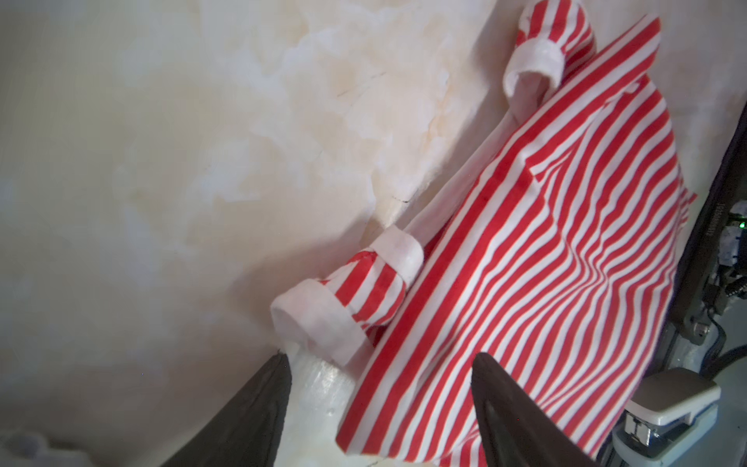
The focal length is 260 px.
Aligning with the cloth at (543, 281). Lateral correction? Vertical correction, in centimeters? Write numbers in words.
Nine centimetres right, then zero centimetres up
